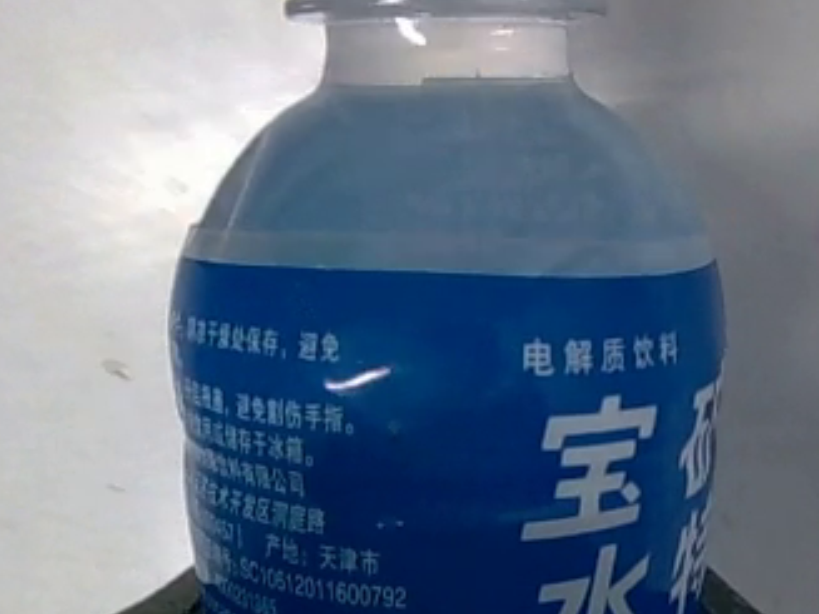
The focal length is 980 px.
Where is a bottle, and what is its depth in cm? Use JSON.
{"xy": [447, 304], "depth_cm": 7.9}
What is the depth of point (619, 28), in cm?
15.1
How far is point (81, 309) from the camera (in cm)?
17.7
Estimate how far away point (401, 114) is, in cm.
9.0
